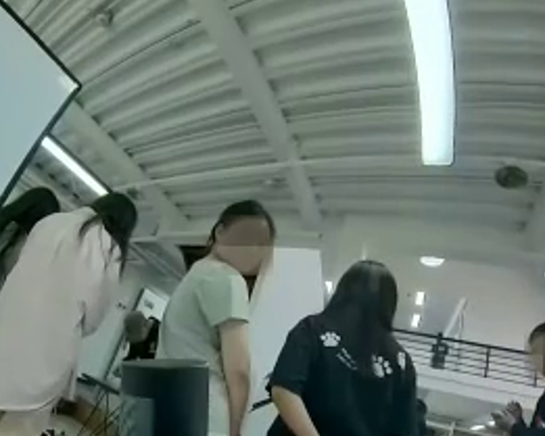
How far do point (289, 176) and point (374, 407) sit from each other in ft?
6.988

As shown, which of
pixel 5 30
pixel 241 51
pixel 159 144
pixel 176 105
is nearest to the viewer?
pixel 5 30

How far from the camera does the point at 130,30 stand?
1.947 meters

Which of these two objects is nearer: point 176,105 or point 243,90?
point 243,90

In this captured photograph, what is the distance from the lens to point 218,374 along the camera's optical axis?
2.480 ft

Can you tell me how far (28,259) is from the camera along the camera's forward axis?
2.462 feet

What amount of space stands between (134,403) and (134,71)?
2638mm

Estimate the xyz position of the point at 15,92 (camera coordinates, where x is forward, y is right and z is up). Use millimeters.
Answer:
(701, -679, 406)

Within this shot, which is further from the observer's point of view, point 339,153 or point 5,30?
point 339,153

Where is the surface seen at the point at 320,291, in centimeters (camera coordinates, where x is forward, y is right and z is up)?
(315.1, 48.8, -69.8)

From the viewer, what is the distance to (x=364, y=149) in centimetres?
246.7

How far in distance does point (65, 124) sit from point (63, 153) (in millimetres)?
300

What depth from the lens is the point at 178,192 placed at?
3509mm

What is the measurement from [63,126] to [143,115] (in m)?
0.943

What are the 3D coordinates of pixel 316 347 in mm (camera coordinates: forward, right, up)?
(814, 129, -333)

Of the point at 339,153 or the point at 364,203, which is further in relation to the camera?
the point at 364,203

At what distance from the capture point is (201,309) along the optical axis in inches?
31.91

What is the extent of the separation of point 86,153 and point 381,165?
2.817m

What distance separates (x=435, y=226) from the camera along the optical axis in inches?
113.02

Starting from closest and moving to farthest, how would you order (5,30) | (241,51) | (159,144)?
(5,30)
(241,51)
(159,144)

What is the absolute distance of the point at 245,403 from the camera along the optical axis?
0.765 metres

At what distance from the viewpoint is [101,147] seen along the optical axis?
2774 millimetres

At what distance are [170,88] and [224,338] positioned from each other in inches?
84.50
